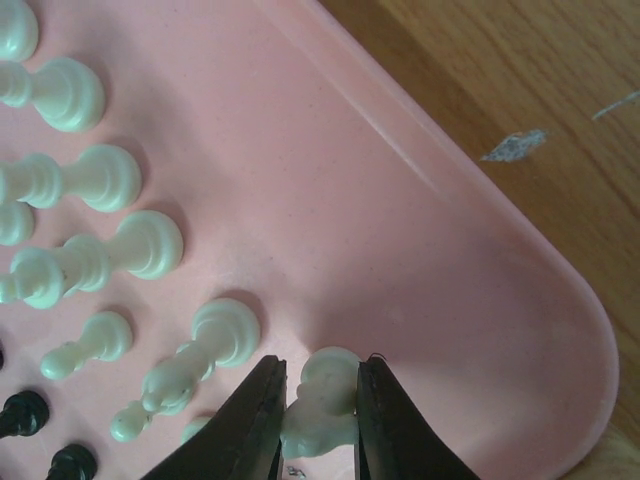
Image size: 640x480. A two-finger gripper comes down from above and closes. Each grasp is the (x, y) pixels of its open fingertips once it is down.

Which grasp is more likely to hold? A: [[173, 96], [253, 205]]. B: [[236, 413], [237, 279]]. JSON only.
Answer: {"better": "B", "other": "misses"}

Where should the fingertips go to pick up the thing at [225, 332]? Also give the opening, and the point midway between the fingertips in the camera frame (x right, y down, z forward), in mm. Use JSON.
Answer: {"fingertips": [[177, 294], [256, 392]], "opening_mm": 33, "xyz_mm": [-28, 27, 103]}

